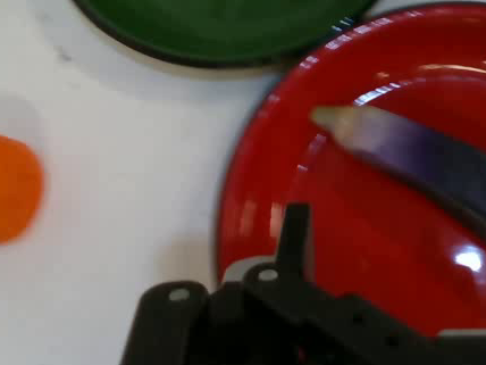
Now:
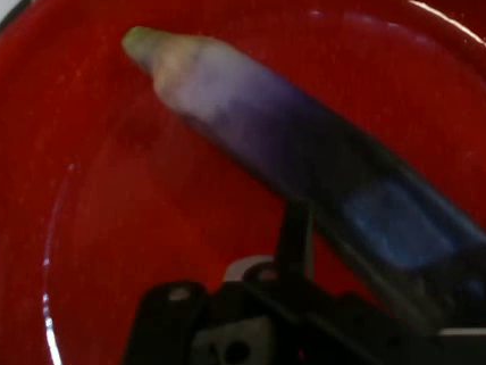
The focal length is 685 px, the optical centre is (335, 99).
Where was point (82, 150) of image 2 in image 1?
[300, 184]
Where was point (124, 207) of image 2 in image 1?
[329, 215]
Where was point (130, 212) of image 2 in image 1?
[333, 217]
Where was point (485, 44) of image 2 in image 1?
out of view
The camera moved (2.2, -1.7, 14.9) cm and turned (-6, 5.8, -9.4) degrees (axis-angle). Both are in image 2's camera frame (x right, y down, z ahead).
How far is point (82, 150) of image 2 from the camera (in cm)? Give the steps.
Same point in image 1: (300, 184)
Lens distortion: small
With the camera's turn undone = (300, 184) rotated by (6, -5.8, 9.4) degrees = (223, 100)
Disparity in x = 223 - 82 = 141 px
Pixels from centre = 223 - 335 = -112 px
Depth = (focal length × move right - pixels from centre × move ahead) / disparity = (685 × 2.2 - (-112) × 14.9) / 141 = (1507 - (-1668.8)) / 141 = 3175.8 / 141 = 22.5 cm
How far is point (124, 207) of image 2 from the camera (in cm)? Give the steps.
Same point in image 1: (329, 215)
Lens distortion: small
With the camera's turn undone = (329, 215) rotated by (6, -5.8, 9.4) degrees = (247, 135)
Disparity in x = 247 - 124 = 123 px
Pixels from centre = 247 - 335 = -88 px
Depth = (focal length × move right - pixels from centre × move ahead) / disparity = (685 × 2.2 - (-88) × 14.9) / 123 = (1507 - (-1311.2)) / 123 = 2818.2 / 123 = 22.9 cm
